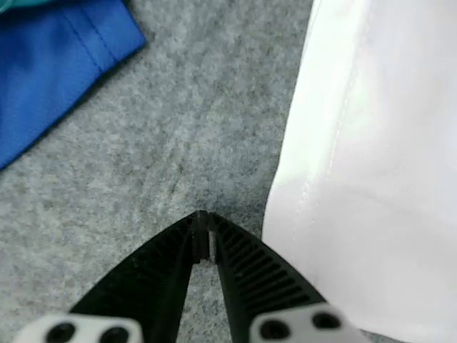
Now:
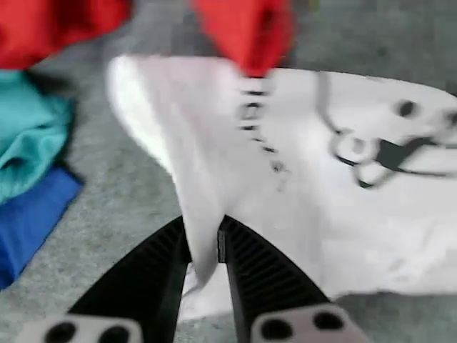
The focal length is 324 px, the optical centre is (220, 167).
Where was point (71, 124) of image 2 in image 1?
out of view
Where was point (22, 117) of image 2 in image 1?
out of view
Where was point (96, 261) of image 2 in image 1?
[117, 201]
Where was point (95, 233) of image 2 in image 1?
[134, 145]
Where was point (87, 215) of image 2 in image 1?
[135, 107]
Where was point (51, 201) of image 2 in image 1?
[86, 56]
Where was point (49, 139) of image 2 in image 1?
out of view
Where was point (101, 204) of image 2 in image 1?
[163, 90]
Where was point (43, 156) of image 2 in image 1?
out of view
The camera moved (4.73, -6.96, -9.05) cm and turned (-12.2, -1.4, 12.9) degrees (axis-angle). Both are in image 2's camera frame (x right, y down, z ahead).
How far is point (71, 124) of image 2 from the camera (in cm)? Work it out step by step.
In image 1: out of view, so can't triangulate
Estimated depth ≈ 18.0 cm
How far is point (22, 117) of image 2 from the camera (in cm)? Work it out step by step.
In image 1: out of view, so can't triangulate
Estimated depth ≈ 16.8 cm
